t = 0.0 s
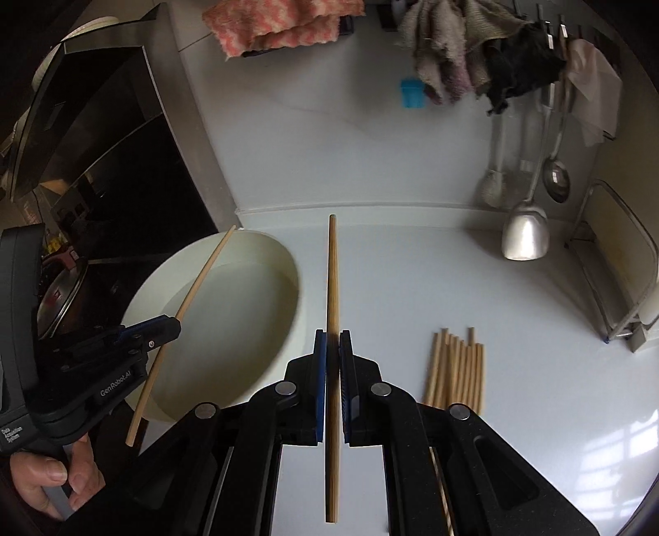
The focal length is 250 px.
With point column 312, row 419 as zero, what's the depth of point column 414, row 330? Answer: 224 millimeters
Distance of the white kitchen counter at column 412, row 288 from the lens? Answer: 335 millimeters
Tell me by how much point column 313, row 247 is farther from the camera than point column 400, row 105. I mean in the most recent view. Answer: 141 millimeters
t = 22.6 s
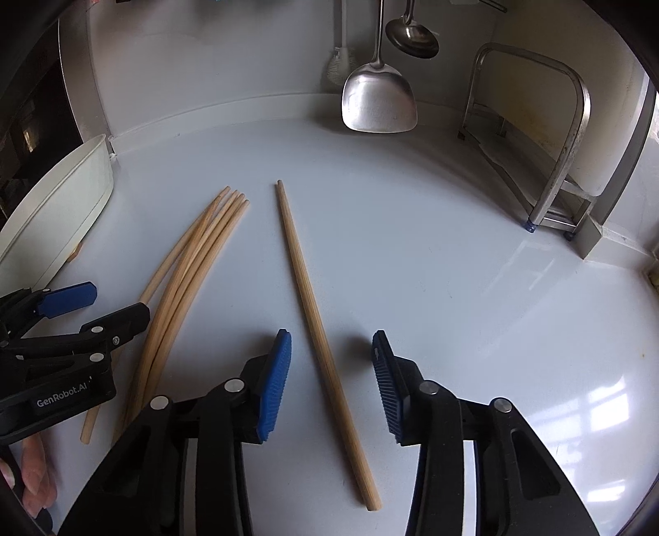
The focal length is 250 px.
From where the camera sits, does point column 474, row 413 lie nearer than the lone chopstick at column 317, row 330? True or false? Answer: true
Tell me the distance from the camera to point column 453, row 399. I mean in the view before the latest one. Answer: 219 millimeters
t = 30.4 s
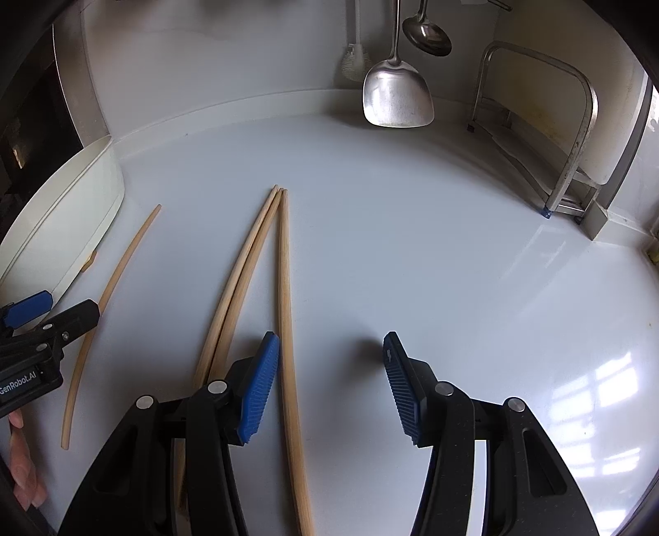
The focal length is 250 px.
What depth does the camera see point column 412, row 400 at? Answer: 73 millimeters
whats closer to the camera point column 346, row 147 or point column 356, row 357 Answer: point column 356, row 357
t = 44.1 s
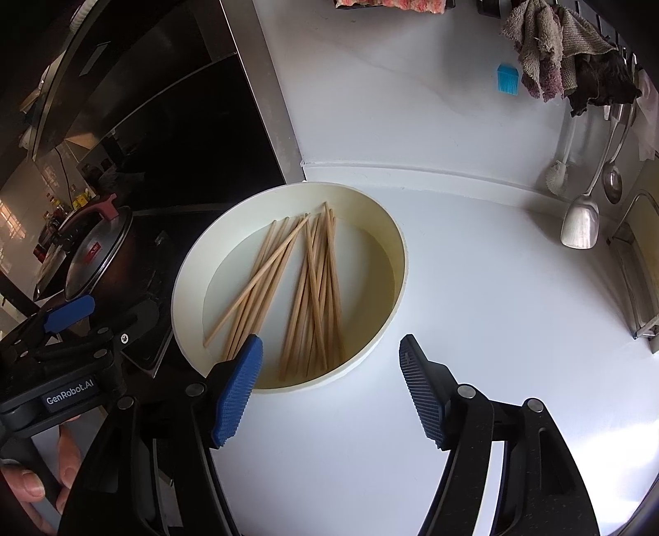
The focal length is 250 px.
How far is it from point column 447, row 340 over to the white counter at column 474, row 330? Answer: 37 millimeters
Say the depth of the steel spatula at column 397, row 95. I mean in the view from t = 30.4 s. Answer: 239 millimeters
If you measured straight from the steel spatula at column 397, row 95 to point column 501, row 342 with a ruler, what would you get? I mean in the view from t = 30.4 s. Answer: 287 millimeters
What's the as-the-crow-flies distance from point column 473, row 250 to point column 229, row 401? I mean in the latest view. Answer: 360 millimeters
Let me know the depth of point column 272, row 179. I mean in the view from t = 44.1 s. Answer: 406 millimeters
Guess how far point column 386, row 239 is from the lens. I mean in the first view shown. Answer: 408 millimeters
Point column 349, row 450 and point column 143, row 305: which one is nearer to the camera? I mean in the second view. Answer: point column 349, row 450
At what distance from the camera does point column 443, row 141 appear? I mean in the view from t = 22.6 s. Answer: 292 millimeters
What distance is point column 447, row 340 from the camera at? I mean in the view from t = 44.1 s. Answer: 266 millimeters
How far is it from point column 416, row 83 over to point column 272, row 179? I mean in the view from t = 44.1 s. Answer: 285 millimeters
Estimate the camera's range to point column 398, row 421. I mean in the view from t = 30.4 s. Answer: 104 millimeters
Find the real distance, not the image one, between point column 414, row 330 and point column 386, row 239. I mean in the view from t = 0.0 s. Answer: 172 millimeters
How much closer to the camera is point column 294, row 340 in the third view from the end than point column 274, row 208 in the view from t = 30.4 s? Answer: 53 millimeters
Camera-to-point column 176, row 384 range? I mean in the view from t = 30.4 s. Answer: 112 millimeters
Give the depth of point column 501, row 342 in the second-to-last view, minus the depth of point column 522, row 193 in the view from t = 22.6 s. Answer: -63 millimeters
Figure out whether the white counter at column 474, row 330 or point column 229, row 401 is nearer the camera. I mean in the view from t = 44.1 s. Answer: point column 229, row 401
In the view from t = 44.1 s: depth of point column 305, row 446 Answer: 229 millimeters
